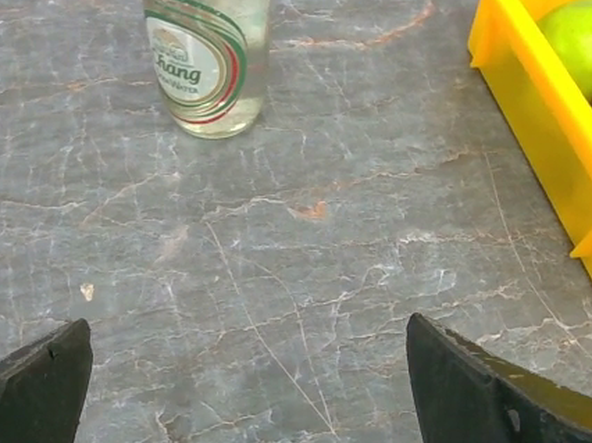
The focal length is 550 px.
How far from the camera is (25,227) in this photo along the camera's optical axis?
0.286 meters

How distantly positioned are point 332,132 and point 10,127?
7.86 inches

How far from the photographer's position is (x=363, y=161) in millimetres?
328

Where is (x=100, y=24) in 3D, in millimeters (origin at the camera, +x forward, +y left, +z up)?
(396, 142, 143)

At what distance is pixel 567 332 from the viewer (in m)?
0.268

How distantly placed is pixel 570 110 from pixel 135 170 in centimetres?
22.8

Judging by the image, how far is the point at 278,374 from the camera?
0.805 feet

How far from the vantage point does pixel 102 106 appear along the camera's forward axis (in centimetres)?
34.5

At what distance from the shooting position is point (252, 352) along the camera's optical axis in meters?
0.251

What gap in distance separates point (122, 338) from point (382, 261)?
13.6 cm

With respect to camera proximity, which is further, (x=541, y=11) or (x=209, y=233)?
(x=541, y=11)

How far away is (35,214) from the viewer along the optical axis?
291 millimetres

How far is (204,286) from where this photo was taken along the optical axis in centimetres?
27.0

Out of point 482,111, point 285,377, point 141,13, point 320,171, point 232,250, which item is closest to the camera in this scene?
point 285,377

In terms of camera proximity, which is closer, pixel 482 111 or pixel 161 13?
pixel 161 13

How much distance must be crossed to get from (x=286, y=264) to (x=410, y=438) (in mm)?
102

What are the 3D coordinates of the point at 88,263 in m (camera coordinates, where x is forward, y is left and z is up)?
(0.275, 0.108, -0.022)

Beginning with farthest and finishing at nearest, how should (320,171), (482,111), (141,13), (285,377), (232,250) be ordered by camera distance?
(141,13) > (482,111) > (320,171) > (232,250) > (285,377)

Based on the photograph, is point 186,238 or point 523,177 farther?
point 523,177

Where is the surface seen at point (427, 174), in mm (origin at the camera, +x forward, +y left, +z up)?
(325, -75, 27)

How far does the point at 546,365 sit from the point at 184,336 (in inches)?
6.70

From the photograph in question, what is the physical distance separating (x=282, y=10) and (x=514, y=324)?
278mm

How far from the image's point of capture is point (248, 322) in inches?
10.23
